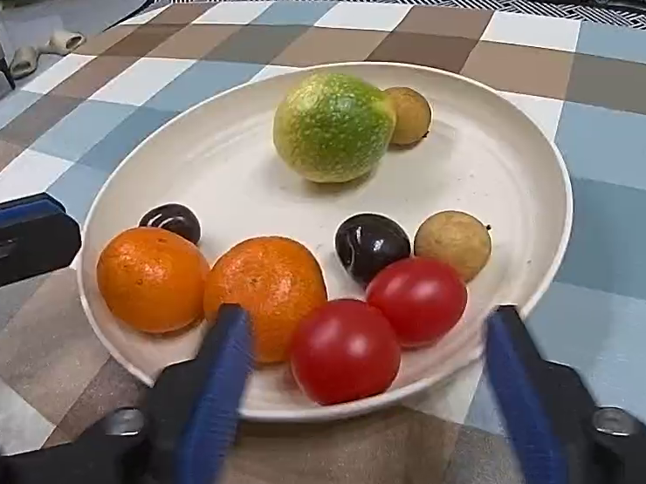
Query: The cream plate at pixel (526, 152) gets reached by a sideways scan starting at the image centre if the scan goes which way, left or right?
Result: right
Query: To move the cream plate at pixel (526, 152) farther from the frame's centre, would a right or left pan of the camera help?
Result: left
